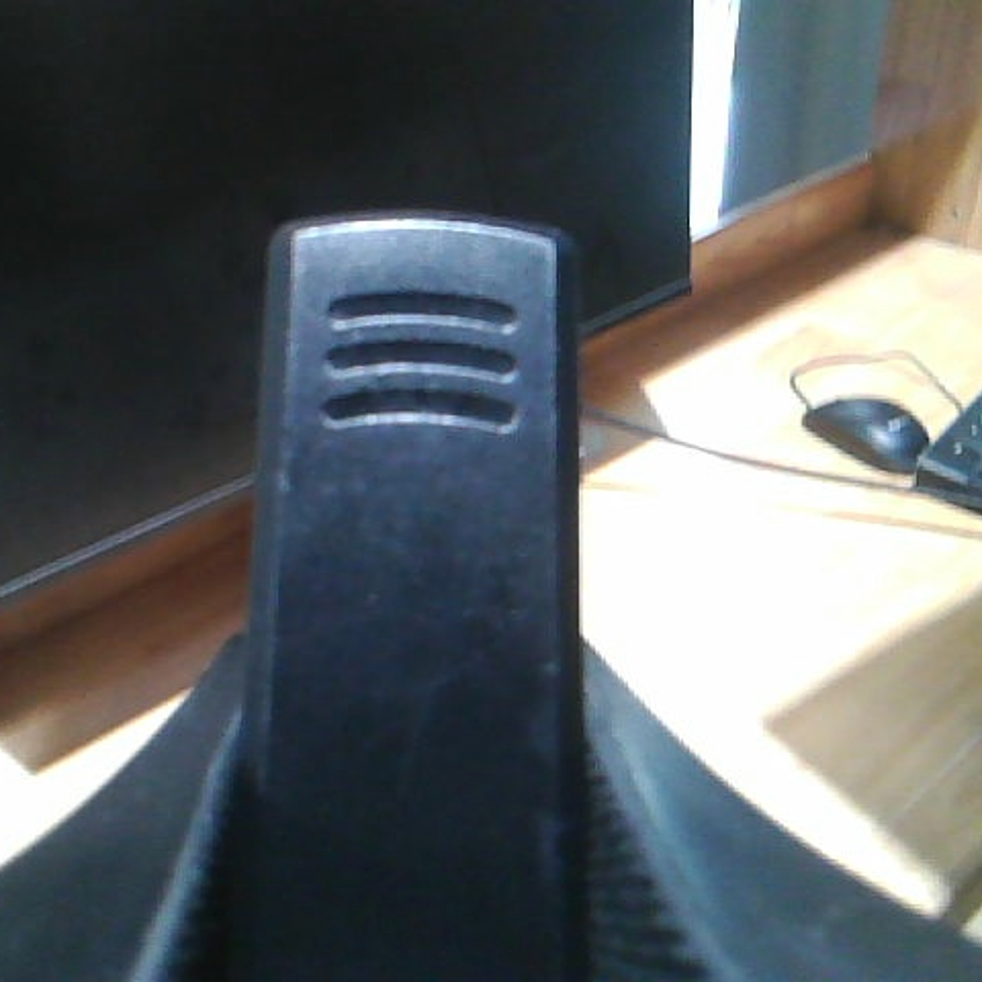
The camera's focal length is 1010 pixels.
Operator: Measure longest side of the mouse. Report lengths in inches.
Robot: 3.4 inches
